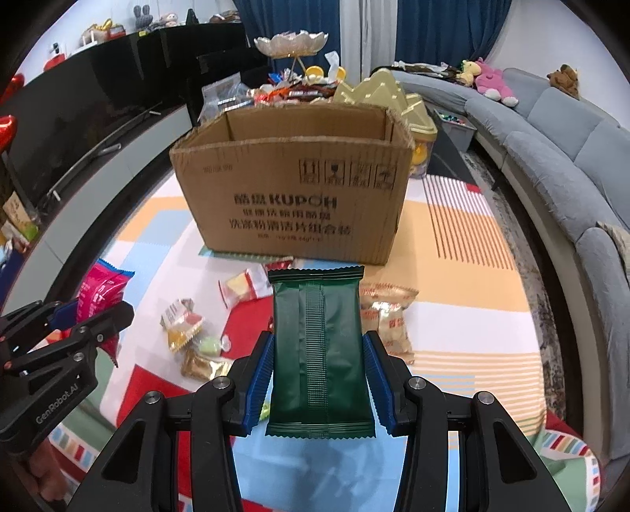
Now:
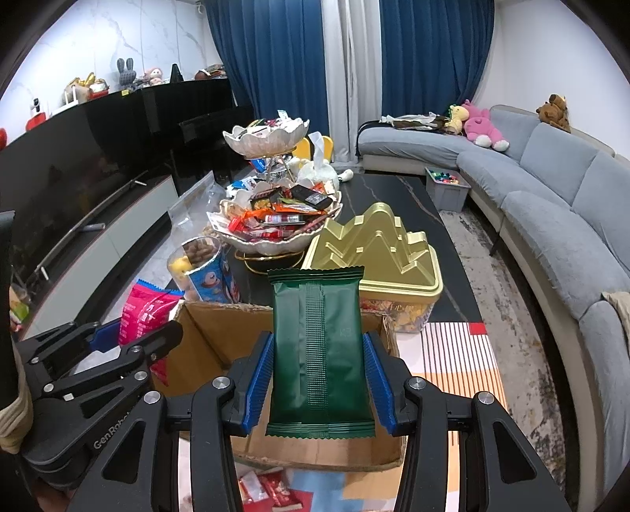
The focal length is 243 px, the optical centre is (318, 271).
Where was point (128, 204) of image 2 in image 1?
[142, 129]
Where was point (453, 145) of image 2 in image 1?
[462, 92]
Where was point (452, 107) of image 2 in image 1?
[464, 62]
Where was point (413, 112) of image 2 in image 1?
[425, 61]
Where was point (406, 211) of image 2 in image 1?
hidden
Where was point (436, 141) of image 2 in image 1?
[446, 87]
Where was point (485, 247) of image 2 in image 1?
[487, 183]
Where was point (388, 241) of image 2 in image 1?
[390, 91]
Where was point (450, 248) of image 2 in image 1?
[449, 143]
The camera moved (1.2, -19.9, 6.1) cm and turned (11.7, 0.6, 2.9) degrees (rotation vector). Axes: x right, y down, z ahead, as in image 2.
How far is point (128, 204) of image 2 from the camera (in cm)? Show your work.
In image 1: (142, 129)
Lens distortion: too large to triangulate
Depth by eye ≈ 110.3 cm
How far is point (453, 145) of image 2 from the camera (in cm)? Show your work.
In image 1: (462, 92)
Lens distortion: too large to triangulate
Depth by eye ≈ 143.6 cm
